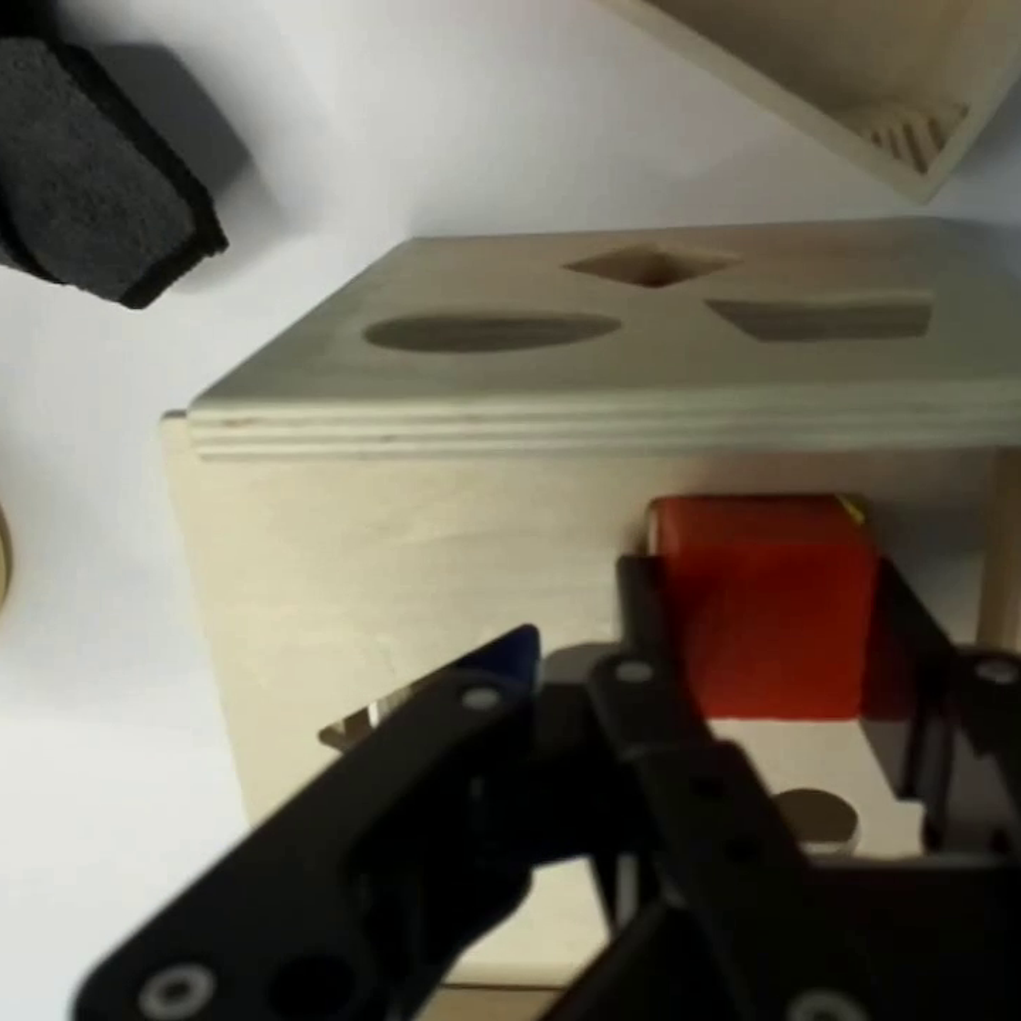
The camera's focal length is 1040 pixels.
Input: will need to grip the orange block, how wide is it
(Unit: centimetres)
Output: 3.1 cm
Input: What distance separates the orange block from the camera (centimetres)?
Output: 15.6 cm
